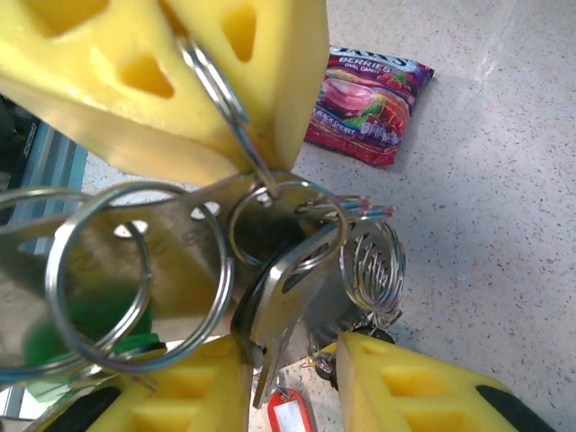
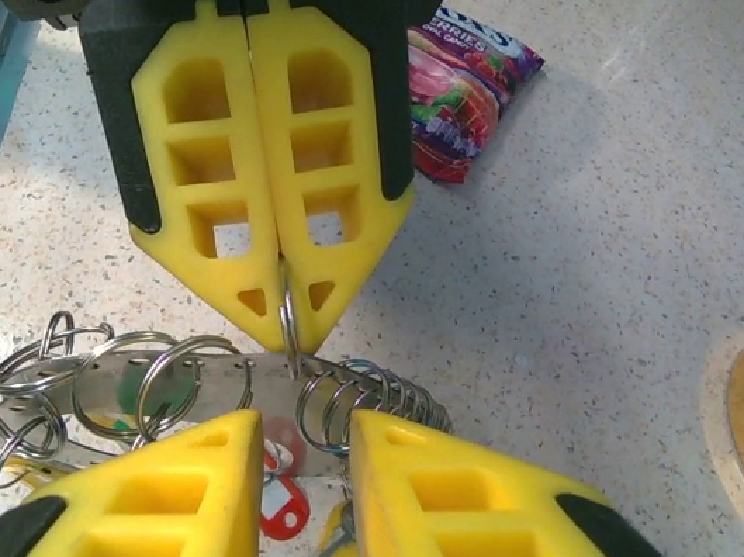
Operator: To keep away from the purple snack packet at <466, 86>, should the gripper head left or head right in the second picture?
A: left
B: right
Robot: A
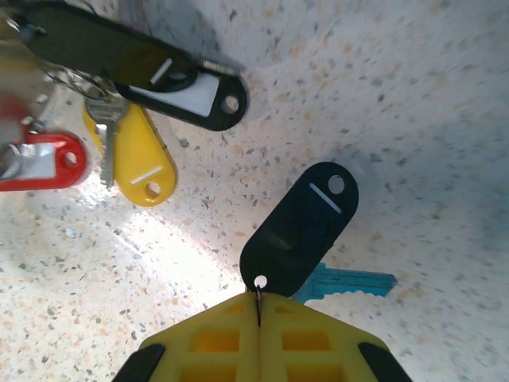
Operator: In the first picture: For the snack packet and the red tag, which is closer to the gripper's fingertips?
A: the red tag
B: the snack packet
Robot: A
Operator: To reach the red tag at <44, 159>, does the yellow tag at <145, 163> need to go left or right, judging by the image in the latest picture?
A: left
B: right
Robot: A
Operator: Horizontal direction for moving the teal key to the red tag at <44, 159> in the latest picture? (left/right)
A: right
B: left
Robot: B
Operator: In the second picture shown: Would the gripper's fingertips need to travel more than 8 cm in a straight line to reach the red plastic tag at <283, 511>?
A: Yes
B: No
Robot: A
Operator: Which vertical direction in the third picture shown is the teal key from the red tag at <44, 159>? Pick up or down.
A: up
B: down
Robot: B
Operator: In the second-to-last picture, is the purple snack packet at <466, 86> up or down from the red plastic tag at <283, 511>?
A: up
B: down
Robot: A
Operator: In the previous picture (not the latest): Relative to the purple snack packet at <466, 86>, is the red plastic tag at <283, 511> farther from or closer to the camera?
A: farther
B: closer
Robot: B
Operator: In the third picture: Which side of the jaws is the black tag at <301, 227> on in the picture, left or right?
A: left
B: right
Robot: B
